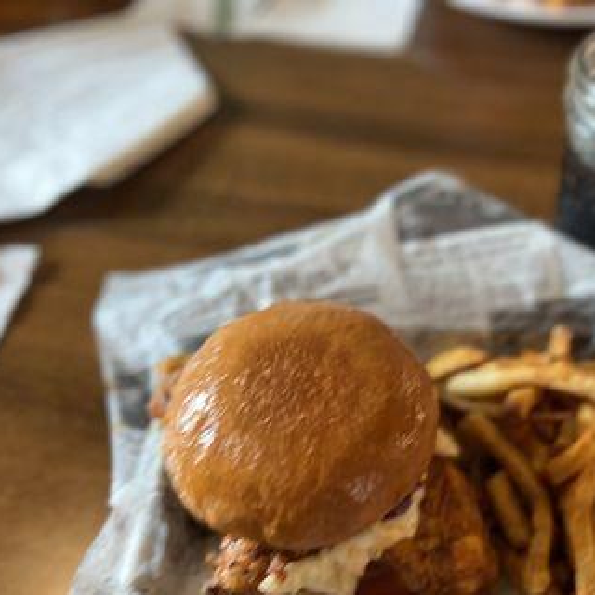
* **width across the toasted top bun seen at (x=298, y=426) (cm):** 9.9
